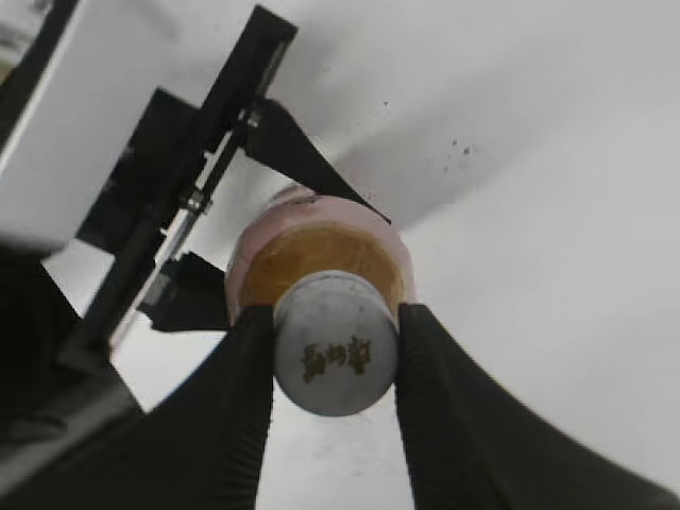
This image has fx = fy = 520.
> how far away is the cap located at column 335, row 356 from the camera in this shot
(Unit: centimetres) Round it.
11 centimetres
